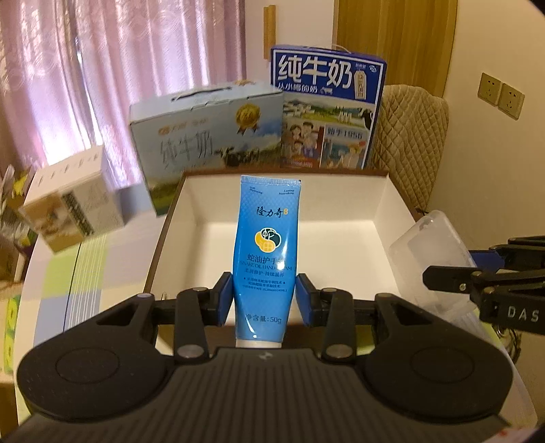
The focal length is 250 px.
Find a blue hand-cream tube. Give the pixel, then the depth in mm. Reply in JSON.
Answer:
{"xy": [266, 252], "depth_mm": 152}

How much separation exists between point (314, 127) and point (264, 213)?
40.4cm

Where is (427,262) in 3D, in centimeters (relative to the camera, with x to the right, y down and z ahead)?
(12.2, 3.4, 16.1)

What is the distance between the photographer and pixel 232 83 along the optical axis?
455 mm

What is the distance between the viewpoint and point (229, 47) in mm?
1066

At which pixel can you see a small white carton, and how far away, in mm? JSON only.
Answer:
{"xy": [72, 201], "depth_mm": 354}

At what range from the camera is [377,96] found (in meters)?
0.425

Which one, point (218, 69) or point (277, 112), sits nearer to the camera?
point (277, 112)

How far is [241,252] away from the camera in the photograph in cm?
15.2

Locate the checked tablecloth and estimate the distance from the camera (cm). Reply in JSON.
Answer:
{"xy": [85, 266], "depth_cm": 37.6}

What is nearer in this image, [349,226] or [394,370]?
[394,370]

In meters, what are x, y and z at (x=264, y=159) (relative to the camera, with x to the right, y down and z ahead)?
(-0.003, -0.114, 0.501)

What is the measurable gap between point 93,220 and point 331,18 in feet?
2.210

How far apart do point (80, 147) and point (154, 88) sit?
0.541 metres

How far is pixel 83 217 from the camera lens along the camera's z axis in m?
0.385

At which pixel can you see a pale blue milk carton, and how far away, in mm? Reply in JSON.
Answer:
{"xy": [204, 136], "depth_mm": 409}

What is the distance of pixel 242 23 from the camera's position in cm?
98.7

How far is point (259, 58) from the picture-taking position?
3.086ft

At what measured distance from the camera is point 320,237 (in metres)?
0.435

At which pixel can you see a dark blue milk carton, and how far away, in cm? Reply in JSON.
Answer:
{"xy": [327, 112], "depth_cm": 47.7}

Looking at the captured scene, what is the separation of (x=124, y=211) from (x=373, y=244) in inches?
19.70

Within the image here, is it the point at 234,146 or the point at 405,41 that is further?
the point at 405,41

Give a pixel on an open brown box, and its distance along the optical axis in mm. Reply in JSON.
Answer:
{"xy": [388, 218], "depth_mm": 396}
